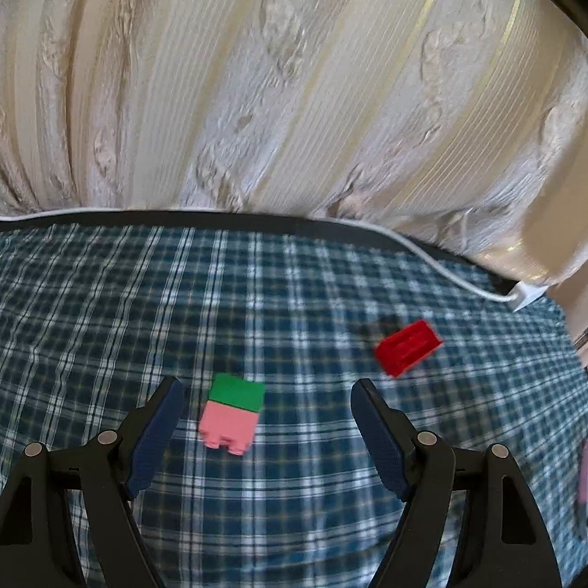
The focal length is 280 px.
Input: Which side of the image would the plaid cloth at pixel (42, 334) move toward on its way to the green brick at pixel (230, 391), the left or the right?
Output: right
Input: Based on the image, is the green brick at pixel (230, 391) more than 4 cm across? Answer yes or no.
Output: No.
